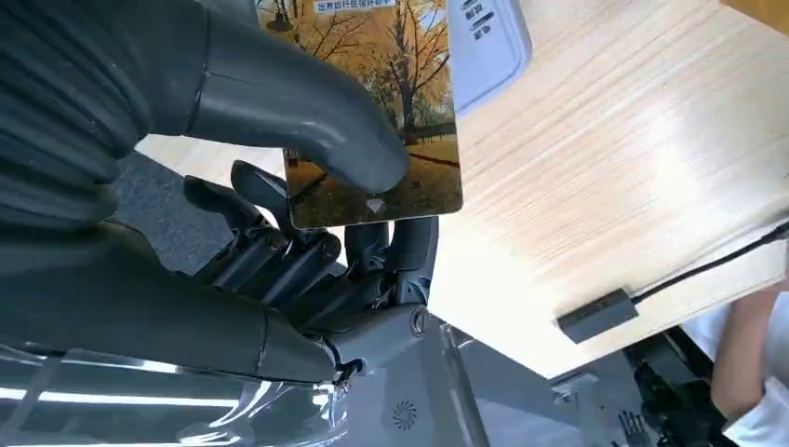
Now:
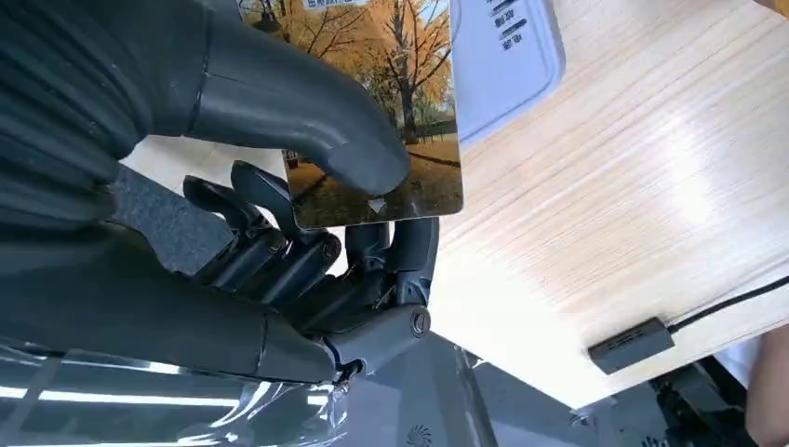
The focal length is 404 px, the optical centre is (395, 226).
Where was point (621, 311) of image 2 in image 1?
[589, 281]
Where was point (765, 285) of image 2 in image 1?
[722, 257]
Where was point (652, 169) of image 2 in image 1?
[612, 143]
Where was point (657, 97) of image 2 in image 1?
[613, 73]
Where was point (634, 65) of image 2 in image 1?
[590, 42]
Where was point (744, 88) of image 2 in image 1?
[693, 66]
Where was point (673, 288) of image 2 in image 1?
[637, 259]
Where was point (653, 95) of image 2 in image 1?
[610, 71]
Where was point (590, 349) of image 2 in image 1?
[560, 320]
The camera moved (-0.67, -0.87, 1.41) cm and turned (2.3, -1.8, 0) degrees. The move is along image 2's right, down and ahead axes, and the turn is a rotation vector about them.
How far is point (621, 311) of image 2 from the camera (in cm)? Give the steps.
In image 1: (589, 281)
Lens distortion: small
Corrected for the turn = (589, 281) rotated by (-2.3, 1.8, 0) degrees = (606, 299)
Parallax in x = 606 - 621 = -15 px
Pixels from centre = 606 - 395 = 211 px
Depth = (focal length × move right - pixels from centre × move ahead) / parallax = (404 × (-0.67) - 211 × 1.41) / (-15) = (-270.68 - 297.51) / (-15) = -568.19 / (-15) = 37.9 cm
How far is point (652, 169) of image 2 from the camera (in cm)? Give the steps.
In image 1: (612, 143)
Lens distortion: small
Corrected for the turn = (612, 143) rotated by (-2.3, 1.8, 0) degrees = (627, 158)
Parallax in x = 627 - 652 = -25 px
Pixels from centre = 627 - 395 = 232 px
Depth = (focal length × move right - pixels from centre × move ahead) / parallax = (404 × (-0.67) - 232 × 1.41) / (-25) = (-270.68 - 327.12) / (-25) = -597.8 / (-25) = 23.9 cm
